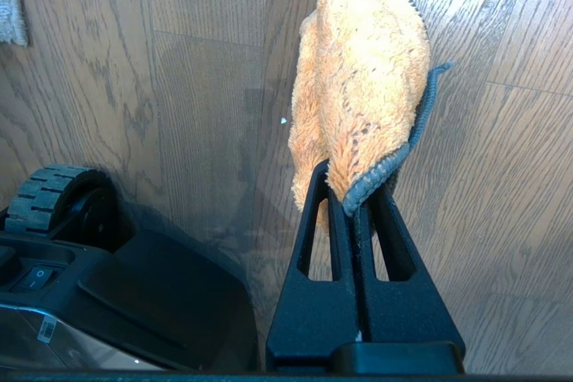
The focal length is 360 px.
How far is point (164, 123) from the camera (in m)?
0.462
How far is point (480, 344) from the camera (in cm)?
60.7
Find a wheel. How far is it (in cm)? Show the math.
Position in the image: (58, 184)
Edges: (36, 170), (64, 217)
Span in the image = √((64 - 36)² + (217 - 170)²) = 55 px
True span ≈ 6.5 cm
Distance from the camera = focal length × true span / span in the image = 360 × 6.5 / 55 = 42.5 cm
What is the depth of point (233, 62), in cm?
41.9
